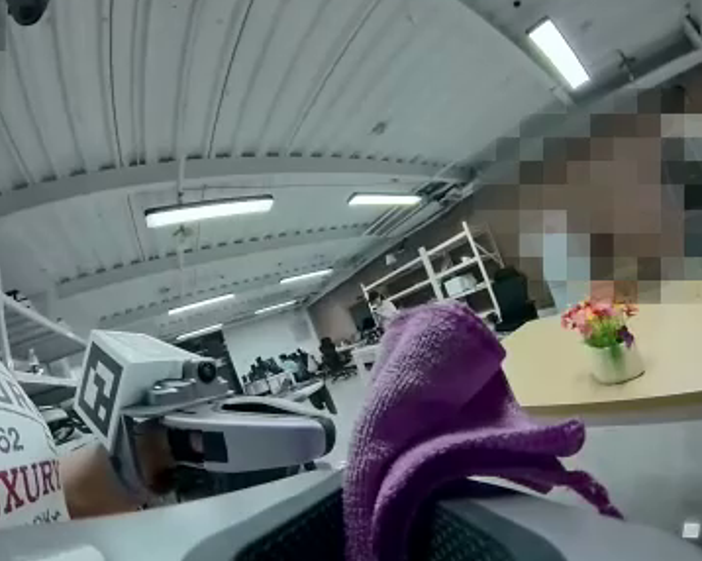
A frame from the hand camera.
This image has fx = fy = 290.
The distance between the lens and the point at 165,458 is 0.16 m.
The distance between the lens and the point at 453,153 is 4.24 m.
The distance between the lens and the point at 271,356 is 6.28 m.
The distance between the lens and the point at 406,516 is 0.07 m.
